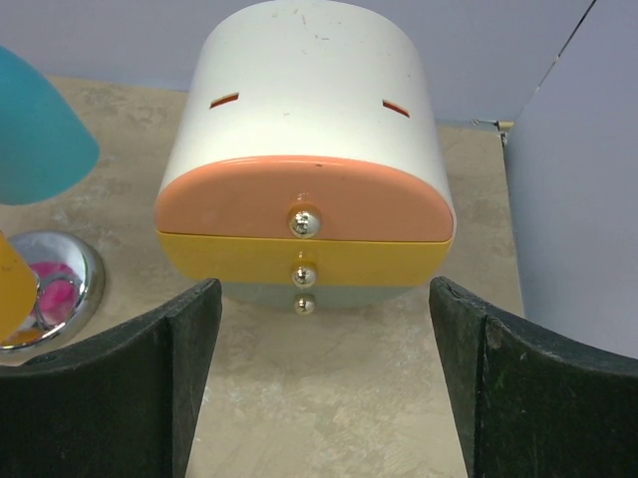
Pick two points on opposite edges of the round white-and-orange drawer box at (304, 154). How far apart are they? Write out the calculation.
Physical span ≈ 19.6 cm
Endpoints: (182, 118), (450, 198)
Span in pixels = sqrt((450 - 182)^2 + (198 - 118)^2) = 280 px
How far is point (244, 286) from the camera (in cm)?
36.6
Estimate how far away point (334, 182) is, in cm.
23.3
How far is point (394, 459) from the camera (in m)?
0.38
